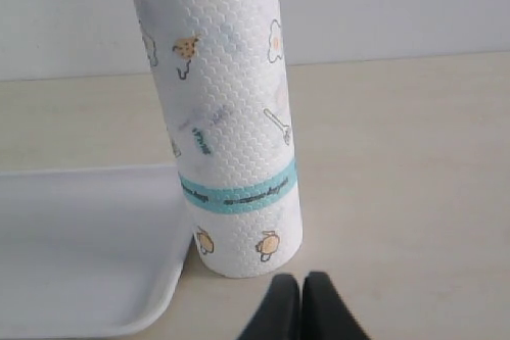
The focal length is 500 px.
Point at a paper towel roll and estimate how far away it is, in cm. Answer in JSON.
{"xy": [206, 4], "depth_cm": 25.7}
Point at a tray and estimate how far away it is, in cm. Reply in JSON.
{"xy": [84, 247], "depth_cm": 40.6}
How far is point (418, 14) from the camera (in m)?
0.630
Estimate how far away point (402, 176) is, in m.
0.446
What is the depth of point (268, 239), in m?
0.349
